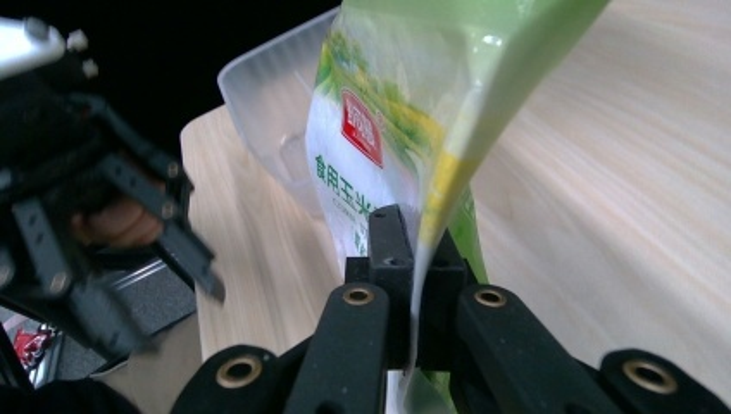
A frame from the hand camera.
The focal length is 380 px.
The z-distance from the camera to the thin bag located at (371,137) is 5.1 inches.
Of pixel (538,214) and pixel (280,211), the camera is closer to pixel (538,214).
Of pixel (545,121) and pixel (352,326), nearest the camera position is pixel (352,326).
